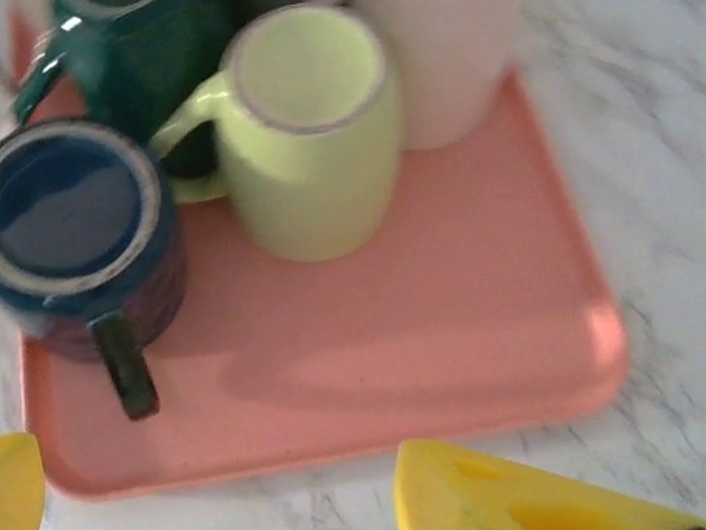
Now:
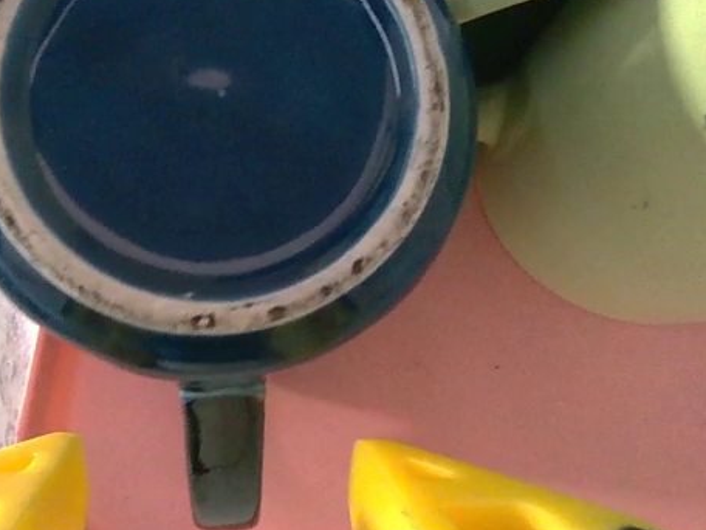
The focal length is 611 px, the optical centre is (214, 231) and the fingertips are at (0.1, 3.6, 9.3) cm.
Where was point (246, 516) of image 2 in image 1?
[149, 401]
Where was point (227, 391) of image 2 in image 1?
[107, 314]
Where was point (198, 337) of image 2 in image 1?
[83, 291]
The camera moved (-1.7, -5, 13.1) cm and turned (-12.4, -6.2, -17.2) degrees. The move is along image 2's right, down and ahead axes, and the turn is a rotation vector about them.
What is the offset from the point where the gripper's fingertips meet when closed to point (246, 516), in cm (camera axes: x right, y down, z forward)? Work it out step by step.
Match in image 1: (149, 401)
Lens distortion: small
Corrected for the turn = (149, 401) rotated by (12.4, 6.2, 17.2) degrees = (190, 250)
Shift in y = 250 - 516 = -266 px
Pixels from centre = 250 - 231 = 19 px
Depth = (focal length · move down - pixels from centre · move ahead) / shift = (611 · (-5) - 19 · 13.1) / (-266) = (-3055 - 248.9) / (-266) = -3303.9 / (-266) = 12.4 cm
Right of the camera = (x - centre x) · depth / focal length = (246 - 214) · 12.4 / 611 = 0.6 cm
Down from the camera = (y - centre y) · depth / focal length = (516 - 231) · 12.4 / 611 = 5.8 cm
Offset = (right, down, depth) - fingertips = (0.6, 5.8, 12.4) - (0.1, 3.6, 9.3) = (0.5, 2.2, 3.1) cm
Between the fingers? no
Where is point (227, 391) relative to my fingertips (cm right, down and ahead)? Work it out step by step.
Match in image 1: (107, 314)
Lens distortion: small
Corrected for the turn = (107, 314) rotated by (12.4, 6.2, 17.2) degrees = (174, 158)
Shift in y = 158 - 391 = -233 px
Pixels from centre = 158 - 231 = -73 px
Depth = (focal length · move down - pixels from centre · move ahead) / shift = (611 · (-5) - (-73) · 13.1) / (-233) = (-3055 - (-956.3)) / (-233) = -2098.7 / (-233) = 9.0 cm
Right of the camera = (x - centre x) · depth / focal length = (227 - 214) · 9.0 / 611 = 0.2 cm
Down from the camera = (y - centre y) · depth / focal length = (391 - 231) · 9.0 / 611 = 2.4 cm
Offset = (right, down, depth) - fingertips = (0.2, 2.4, 9.0) - (0.1, 3.6, 9.3) = (0.1, -1.2, -0.3) cm
Between the fingers? maybe
